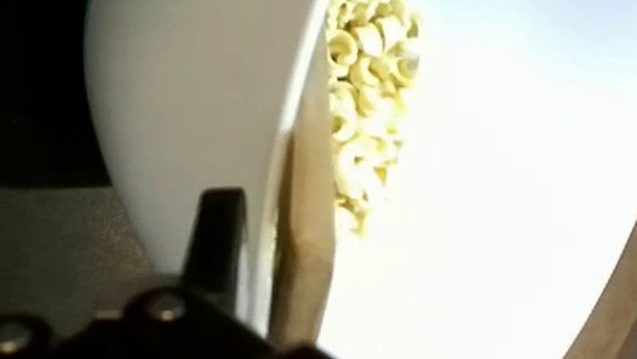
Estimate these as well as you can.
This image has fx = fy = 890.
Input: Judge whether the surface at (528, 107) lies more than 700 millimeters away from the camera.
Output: Nope.
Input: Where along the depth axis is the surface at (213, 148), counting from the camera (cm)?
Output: 20.7 centimeters.
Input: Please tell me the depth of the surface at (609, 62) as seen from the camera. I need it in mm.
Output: 402 millimeters.
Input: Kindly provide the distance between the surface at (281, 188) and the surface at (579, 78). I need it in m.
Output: 0.262 meters.
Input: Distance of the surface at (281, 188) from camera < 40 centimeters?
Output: Yep.
